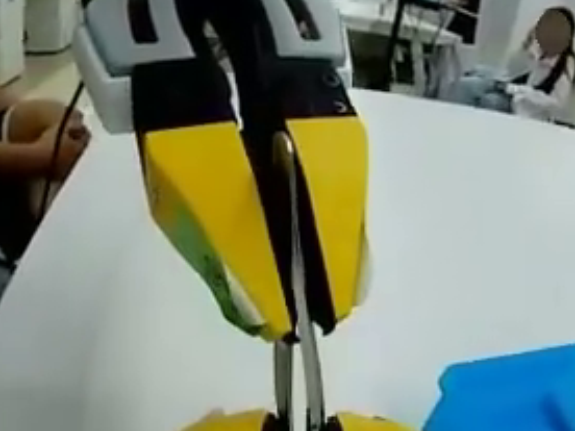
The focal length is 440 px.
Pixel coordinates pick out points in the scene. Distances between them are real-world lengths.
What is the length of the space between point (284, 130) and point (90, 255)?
0.267m

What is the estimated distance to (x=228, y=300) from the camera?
88 mm

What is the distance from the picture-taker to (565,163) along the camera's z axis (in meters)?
0.658

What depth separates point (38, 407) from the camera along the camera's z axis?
0.200 meters

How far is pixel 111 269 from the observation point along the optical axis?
0.307 m

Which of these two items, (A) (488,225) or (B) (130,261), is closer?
(B) (130,261)

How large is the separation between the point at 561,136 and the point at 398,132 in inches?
17.95

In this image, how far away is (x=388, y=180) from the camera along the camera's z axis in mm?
492

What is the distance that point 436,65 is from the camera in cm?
221.2

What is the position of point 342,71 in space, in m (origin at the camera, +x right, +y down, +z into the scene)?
(0.015, -0.041, 0.119)

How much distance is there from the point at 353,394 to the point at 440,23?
7.382 ft

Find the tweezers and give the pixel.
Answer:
(296, 363)

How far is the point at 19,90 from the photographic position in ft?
8.568

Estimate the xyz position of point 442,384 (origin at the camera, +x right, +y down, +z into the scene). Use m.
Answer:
(0.077, 0.085, 0.200)

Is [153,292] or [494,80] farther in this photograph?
[494,80]

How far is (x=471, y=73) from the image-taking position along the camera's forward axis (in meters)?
2.182

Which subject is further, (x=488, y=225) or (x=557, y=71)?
(x=557, y=71)

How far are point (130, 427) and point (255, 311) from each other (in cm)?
17.3
